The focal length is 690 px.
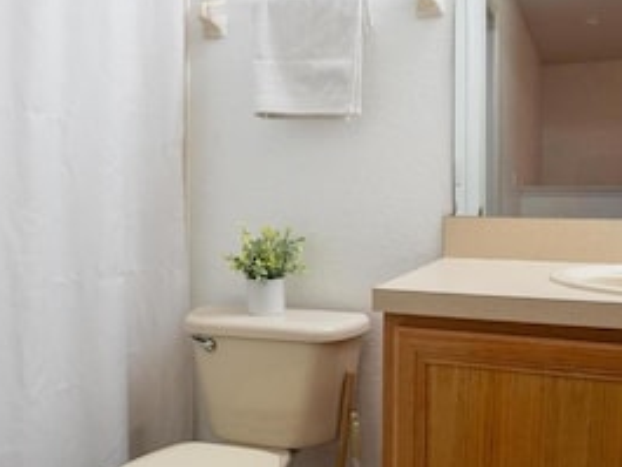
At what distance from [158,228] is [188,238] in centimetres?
16

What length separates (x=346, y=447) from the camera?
1748 millimetres

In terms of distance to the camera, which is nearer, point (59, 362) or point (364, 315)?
point (59, 362)

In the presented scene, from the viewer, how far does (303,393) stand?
1668 millimetres

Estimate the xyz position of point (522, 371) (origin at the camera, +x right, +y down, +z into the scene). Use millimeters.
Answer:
(352, 230, 1175)

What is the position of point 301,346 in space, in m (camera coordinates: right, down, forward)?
(-0.02, 0.27, 1.65)

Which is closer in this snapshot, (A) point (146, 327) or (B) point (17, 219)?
(B) point (17, 219)

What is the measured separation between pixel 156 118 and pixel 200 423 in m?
0.90

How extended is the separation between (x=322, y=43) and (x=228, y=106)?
356mm

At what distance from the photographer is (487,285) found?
132 centimetres

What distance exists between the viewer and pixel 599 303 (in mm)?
1130

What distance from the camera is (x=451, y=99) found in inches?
68.2

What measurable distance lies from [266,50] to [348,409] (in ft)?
3.11

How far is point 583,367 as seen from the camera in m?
1.14

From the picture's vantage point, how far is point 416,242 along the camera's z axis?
1.78 m

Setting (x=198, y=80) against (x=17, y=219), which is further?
(x=198, y=80)

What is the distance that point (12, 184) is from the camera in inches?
55.0

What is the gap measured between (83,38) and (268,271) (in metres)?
0.72

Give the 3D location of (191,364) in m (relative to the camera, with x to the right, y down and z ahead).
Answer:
(-0.35, 0.38, 2.02)

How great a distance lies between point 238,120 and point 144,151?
11.4 inches

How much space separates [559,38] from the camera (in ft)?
5.41

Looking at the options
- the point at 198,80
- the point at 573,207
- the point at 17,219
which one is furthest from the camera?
the point at 198,80

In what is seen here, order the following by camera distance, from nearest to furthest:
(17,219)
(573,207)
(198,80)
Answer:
(17,219) < (573,207) < (198,80)
